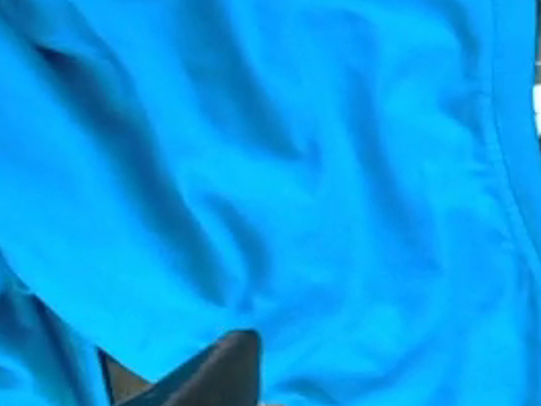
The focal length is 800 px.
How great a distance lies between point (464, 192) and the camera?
1.071 feet

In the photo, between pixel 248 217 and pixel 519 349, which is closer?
pixel 519 349

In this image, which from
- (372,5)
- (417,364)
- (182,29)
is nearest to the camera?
(372,5)

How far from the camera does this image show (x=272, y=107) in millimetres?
338

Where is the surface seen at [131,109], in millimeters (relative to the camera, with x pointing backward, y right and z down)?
(-367, -58, -40)

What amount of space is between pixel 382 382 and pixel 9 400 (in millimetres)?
228

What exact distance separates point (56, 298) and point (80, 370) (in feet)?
0.248

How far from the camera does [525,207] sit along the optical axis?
315 millimetres

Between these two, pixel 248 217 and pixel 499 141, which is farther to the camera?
pixel 248 217

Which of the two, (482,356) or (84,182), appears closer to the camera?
(482,356)

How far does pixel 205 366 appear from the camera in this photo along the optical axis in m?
0.124

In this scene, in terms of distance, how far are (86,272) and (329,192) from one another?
0.125 m

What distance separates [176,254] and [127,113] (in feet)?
0.213

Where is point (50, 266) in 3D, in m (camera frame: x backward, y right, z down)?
(-0.406, -0.102, 0.031)

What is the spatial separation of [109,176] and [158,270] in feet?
0.152

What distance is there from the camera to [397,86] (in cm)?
31.7

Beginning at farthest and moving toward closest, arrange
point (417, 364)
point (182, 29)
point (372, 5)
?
1. point (417, 364)
2. point (182, 29)
3. point (372, 5)

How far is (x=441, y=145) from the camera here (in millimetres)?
320

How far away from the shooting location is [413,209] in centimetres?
34.0

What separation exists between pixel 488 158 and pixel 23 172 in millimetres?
208

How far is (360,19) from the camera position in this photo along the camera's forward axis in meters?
0.311

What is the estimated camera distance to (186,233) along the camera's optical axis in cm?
37.1

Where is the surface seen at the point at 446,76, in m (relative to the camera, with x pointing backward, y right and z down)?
(-0.306, 0.068, -0.049)
